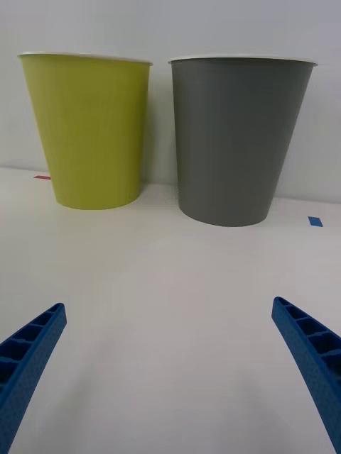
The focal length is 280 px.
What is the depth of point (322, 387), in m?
0.097
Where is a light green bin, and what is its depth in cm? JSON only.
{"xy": [91, 131], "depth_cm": 41.0}
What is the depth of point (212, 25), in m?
0.457
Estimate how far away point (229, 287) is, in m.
0.302
